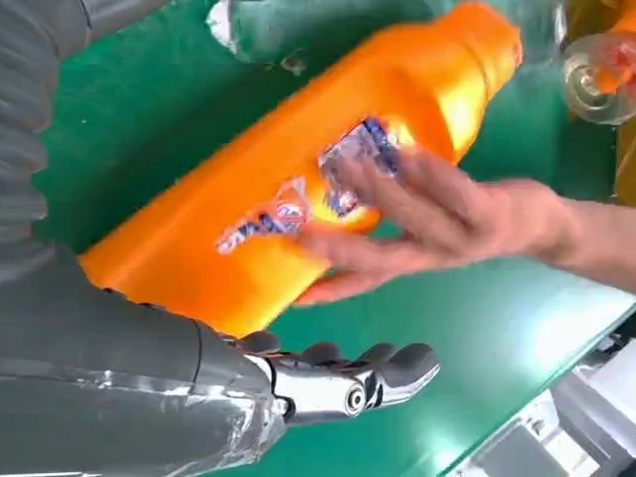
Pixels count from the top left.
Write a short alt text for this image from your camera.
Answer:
A human hand and a robotic hand near an orange bottle on a green surface.
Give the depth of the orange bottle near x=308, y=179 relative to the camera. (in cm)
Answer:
20.2 centimeters
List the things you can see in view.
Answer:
I can see an orange bottle, a person's hand, a grey robotic hand, some clear plastic items and a green surface.
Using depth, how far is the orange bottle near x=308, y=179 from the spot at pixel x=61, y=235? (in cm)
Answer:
12.8 centimeters
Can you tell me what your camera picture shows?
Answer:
A person's blurred hand reaches over an orange bottle with labels lying on a green surface, with a grey robotic hand in the foreground.
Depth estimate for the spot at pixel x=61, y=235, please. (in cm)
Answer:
21.9 centimeters
